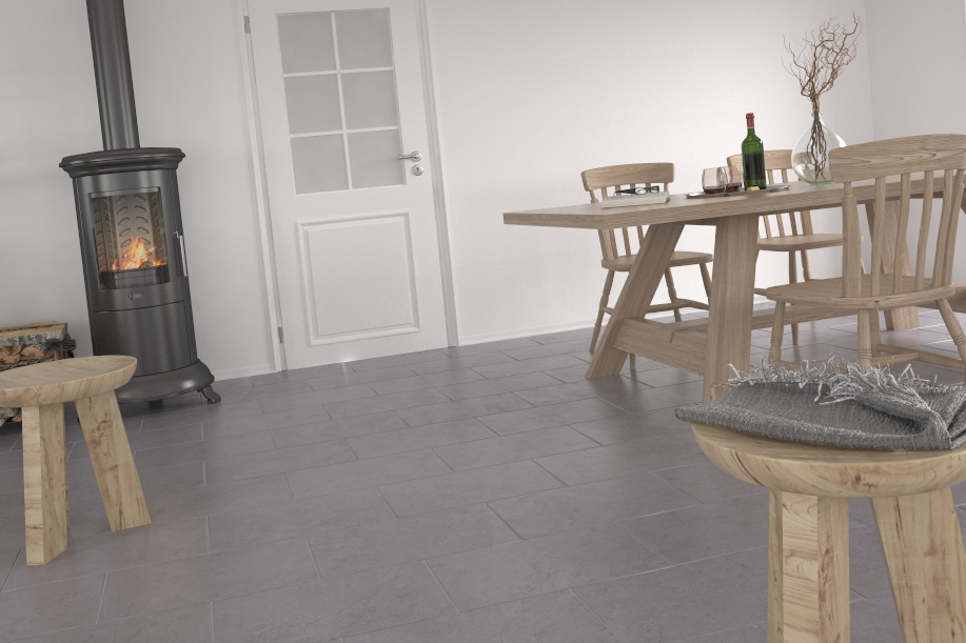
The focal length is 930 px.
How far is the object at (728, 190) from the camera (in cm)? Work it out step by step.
Endpoints: (686, 194), (791, 186)
Physical size ≈ 40.6 cm
Size in pixels = √((791 - 686)² + (194 - 186)²) = 105 px
Depth = focal length × physical size / size in pixels = 930 × 40.6 / 105 = 359.6 cm
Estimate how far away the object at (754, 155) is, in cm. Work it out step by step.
Endpoints: (750, 112), (754, 186)
Physical size ≈ 28.6 cm
Size in pixels = √((754 - 750)² + (186 - 112)²) = 74 px
Depth = focal length × physical size / size in pixels = 930 × 28.6 / 74 = 359.4 cm
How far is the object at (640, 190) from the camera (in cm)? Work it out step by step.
Endpoints: (614, 192), (660, 189)
Physical size ≈ 17.2 cm
Size in pixels = √((660 - 614)² + (192 - 189)²) = 46 px
Depth = focal length × physical size / size in pixels = 930 × 17.2 / 46 = 347.7 cm
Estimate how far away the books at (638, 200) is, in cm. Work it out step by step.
Endpoints: (600, 201), (669, 196)
Physical size ≈ 26.0 cm
Size in pixels = √((669 - 600)² + (201 - 196)²) = 69 px
Depth = focal length × physical size / size in pixels = 930 × 26.0 / 69 = 350.4 cm
